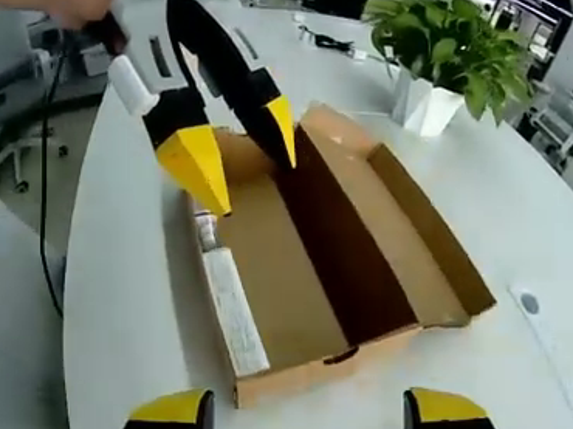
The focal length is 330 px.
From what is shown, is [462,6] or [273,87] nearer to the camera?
[273,87]

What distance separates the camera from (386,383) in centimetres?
28.3

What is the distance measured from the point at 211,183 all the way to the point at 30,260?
0.271 metres

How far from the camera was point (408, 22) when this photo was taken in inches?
20.54

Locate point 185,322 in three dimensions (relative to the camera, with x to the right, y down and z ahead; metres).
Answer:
(-0.103, 0.105, 0.301)

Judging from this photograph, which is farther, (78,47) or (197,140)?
(78,47)

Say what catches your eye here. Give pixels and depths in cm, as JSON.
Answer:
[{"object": "open box", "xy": [338, 233], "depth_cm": 34.6}]

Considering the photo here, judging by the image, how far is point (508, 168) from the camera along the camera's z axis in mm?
669

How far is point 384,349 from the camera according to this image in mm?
245

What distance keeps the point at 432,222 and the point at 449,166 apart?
10.22 inches

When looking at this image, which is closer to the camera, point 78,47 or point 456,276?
point 456,276

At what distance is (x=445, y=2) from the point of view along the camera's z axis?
0.462 meters

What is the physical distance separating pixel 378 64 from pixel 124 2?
1035mm

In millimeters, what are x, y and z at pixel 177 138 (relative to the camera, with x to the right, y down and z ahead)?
(-50, -36, 142)

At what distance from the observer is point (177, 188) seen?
43.2 centimetres

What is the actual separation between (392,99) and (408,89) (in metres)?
0.171

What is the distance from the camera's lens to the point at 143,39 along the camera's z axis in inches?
5.20

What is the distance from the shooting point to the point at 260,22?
1.192 meters
